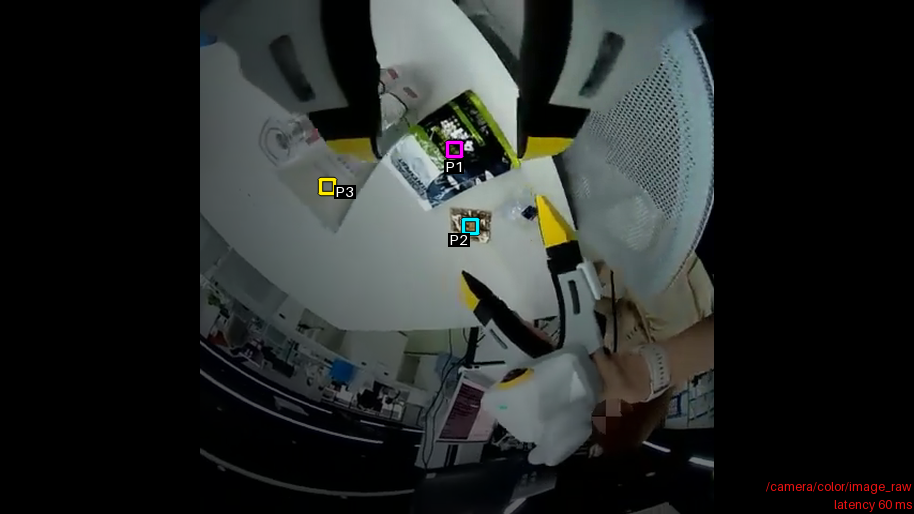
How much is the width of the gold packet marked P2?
0.065 metres
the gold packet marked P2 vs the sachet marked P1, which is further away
the gold packet
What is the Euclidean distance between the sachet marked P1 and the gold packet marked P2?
0.134 metres
